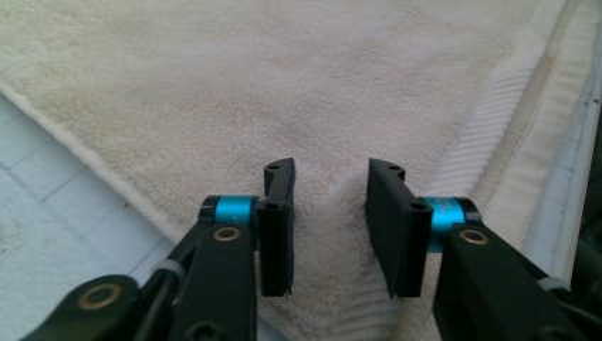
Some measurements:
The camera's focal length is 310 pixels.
<question>In terms of distance from the camera, does pixel (227,127) exceed pixel (456,93)?</question>
<answer>no</answer>
<question>I'd like the distance from the camera to pixel (334,327).</question>
<answer>3.2 inches</answer>
<question>10 inches — is pixel (303,46) closer than that to the camera?</question>
<answer>yes</answer>
<question>Camera-wise, pixel (256,68) or pixel (358,304), which is closer?</question>
<answer>pixel (358,304)</answer>
<question>Work out how far pixel (323,108) is from the camera's viewpoint.</question>
<answer>5.7 inches</answer>
<question>distance from pixel (227,127) to pixel (303,46)?</question>
<answer>3.0 inches</answer>
